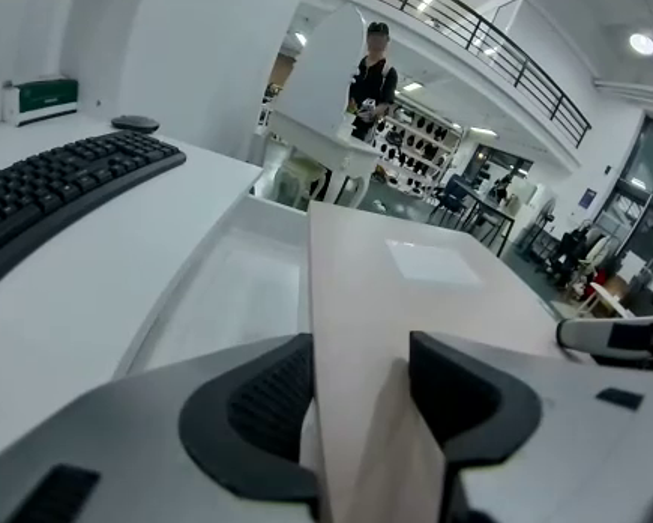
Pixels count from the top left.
What distance is the file box at (376, 332) from the camera at? A rough figure will do.
Answer:
12 centimeters
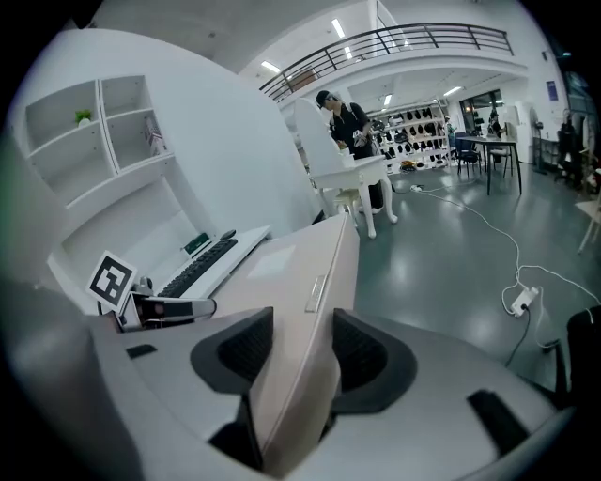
What distance is the folder at (299, 282) from the camera at? A rough figure will do.
Answer:
13 centimeters
